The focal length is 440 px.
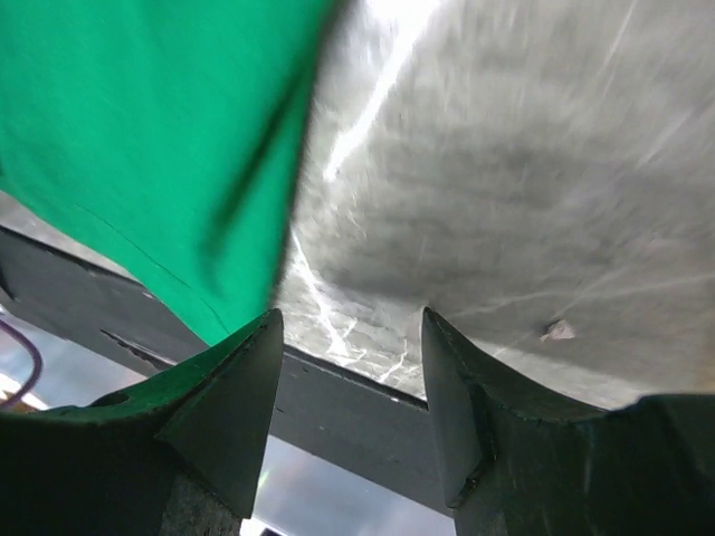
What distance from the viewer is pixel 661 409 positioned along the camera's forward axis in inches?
1.30

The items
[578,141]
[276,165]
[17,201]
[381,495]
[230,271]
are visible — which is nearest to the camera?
[578,141]

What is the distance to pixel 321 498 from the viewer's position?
36.9 cm

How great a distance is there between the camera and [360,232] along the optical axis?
0.446 ft

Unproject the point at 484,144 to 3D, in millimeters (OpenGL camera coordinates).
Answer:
(27, 27, -99)

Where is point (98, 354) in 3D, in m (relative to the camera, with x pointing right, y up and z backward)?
(-0.213, -0.071, -0.346)

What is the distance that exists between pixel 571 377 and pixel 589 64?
9.9 centimetres

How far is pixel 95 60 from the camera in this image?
0.406 ft

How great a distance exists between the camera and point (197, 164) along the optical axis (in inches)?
5.24

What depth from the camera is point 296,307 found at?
182 millimetres

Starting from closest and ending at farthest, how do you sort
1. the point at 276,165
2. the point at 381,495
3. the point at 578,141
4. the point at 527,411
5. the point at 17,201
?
the point at 527,411, the point at 578,141, the point at 276,165, the point at 17,201, the point at 381,495

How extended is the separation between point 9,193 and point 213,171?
0.15 metres

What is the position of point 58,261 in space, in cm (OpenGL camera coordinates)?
(-18.0, 0.2, -25.4)

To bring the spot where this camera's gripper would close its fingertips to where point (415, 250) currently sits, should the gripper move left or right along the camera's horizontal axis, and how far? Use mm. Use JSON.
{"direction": "right", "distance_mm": 20}

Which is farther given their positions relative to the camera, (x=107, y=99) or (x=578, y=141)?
(x=107, y=99)

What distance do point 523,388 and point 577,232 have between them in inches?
1.70

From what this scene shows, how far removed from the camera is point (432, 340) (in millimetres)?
121

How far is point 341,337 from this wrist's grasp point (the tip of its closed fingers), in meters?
0.04

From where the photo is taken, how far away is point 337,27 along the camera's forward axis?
9.5cm

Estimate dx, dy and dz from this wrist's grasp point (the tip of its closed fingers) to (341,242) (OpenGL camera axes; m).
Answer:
(-0.003, 0.026, 0.007)

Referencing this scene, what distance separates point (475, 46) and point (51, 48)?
0.12 meters

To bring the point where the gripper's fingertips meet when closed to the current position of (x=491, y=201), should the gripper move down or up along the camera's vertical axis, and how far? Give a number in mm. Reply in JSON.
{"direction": "up", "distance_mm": 34}

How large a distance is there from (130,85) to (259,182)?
4.5 cm

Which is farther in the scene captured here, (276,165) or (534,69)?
(276,165)

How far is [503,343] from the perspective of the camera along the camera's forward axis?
0.469 feet

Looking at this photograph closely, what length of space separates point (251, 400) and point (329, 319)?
7.0cm

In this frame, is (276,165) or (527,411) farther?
(276,165)
